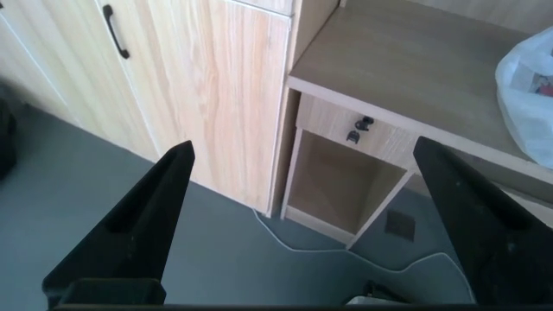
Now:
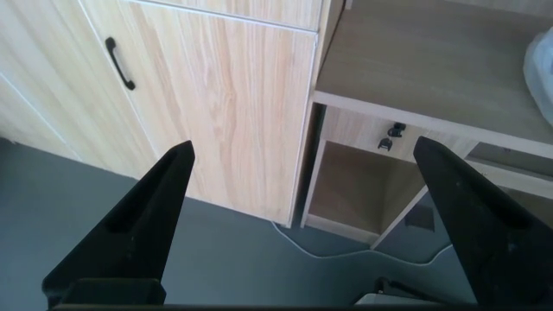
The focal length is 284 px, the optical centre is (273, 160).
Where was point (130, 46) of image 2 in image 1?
[125, 14]
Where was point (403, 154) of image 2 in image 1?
[372, 149]
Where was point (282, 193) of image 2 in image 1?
[261, 179]
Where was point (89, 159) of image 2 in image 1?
[89, 126]
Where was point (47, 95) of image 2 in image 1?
[54, 58]
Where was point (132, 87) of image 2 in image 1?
[126, 56]
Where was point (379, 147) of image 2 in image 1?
[348, 139]
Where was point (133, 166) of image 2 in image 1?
[128, 137]
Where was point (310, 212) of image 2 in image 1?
[289, 203]
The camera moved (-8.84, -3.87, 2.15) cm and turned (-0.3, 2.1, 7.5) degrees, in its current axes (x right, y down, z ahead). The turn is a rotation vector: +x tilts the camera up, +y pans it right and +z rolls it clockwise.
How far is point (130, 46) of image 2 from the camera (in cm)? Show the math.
Same point in image 1: (125, 14)
Lens distortion: small
With the camera's turn undone = (125, 14) rotated by (0.3, -2.1, -7.5) degrees = (93, 31)
Parallax in x = 93 - 130 = -37 px
Pixels from centre = 93 - 273 = -180 px
Depth = (focal length * move right - pixels from centre * move ahead) / parallax = (284 * (-8.84) - (-180) * 2.15) / (-37) = (-2510.56 - (-387)) / (-37) = -2123.56 / (-37) = 57.4 cm
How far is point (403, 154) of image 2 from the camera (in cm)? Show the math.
Same point in image 1: (372, 149)
Lens distortion: small
With the camera's turn undone = (372, 149) rotated by (0.3, -2.1, -7.5) degrees = (358, 136)
Parallax in x = 358 - 403 = -45 px
Pixels from centre = 358 - 273 = 85 px
Depth = (focal length * move right - pixels from centre * move ahead) / parallax = (284 * (-8.84) - 85 * 2.15) / (-45) = (-2510.56 - 182.75) / (-45) = -2693.31 / (-45) = 59.9 cm
